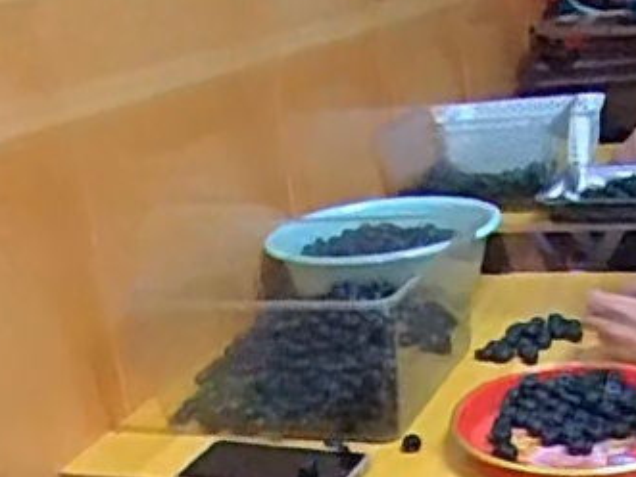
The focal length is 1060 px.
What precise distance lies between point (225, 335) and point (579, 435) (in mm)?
383

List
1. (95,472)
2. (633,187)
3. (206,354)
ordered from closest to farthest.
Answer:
(95,472), (206,354), (633,187)

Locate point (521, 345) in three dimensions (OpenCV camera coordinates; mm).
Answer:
(211, 110, 1091)

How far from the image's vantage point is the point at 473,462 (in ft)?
2.819

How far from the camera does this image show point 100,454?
3.316 feet

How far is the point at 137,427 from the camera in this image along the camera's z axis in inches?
41.49

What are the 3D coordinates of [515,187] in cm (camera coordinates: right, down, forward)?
(29.2, -7.5, 155.9)

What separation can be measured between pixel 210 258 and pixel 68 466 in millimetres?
367

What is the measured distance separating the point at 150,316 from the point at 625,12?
0.960 meters

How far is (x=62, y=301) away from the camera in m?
1.037

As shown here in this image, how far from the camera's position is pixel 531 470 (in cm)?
84.4

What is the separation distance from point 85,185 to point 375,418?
0.359 metres

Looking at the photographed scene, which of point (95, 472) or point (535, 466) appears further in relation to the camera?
point (95, 472)

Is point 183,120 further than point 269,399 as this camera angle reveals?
Yes

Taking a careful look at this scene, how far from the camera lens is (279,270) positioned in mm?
1232

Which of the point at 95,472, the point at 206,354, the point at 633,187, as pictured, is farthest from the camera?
the point at 633,187

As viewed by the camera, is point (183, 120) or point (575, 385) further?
point (183, 120)

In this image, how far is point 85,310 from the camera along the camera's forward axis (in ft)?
3.460

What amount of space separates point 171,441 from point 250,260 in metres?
0.305

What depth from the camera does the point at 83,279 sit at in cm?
105.6

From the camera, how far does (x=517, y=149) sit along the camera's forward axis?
1599 mm

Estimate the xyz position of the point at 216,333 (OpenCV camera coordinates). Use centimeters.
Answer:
(-10.4, 9.7, 109.5)
